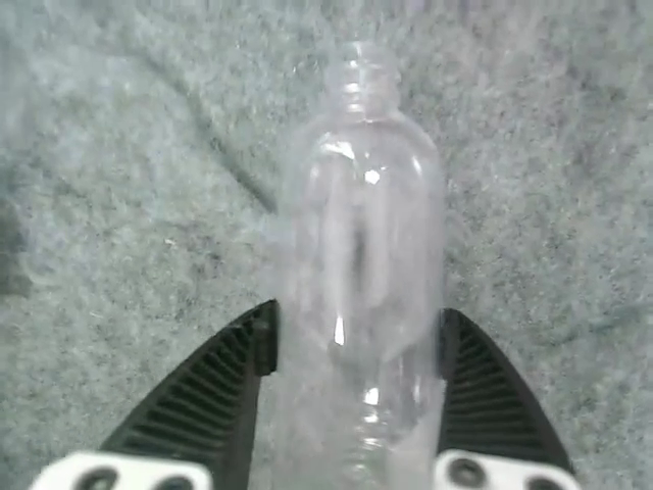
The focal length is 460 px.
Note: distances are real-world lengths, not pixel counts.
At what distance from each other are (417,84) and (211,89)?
7.0cm

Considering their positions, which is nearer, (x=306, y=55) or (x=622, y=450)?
(x=306, y=55)

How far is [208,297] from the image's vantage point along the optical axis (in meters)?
0.17

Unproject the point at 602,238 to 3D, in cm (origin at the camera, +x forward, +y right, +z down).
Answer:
(17.7, 10.2, -0.3)

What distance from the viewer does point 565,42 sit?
163 millimetres

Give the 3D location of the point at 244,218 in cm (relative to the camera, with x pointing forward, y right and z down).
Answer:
(15.9, -3.2, -0.9)

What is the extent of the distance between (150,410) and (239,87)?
0.11 metres

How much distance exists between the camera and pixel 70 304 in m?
0.16

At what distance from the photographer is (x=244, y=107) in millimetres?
153

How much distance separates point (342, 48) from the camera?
0.502 feet

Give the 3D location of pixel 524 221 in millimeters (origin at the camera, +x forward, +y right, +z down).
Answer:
(171, 70, -9)

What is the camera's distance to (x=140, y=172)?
15.3 centimetres

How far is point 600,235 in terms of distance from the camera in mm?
177

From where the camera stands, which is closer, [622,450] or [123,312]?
[123,312]

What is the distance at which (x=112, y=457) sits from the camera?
76 millimetres

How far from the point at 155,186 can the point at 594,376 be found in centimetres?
18.3

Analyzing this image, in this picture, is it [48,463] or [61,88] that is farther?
[48,463]

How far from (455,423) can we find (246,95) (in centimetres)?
11.8

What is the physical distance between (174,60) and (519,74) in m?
0.12

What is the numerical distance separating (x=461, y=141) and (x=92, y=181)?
12.7 centimetres

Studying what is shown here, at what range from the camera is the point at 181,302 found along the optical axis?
0.546ft
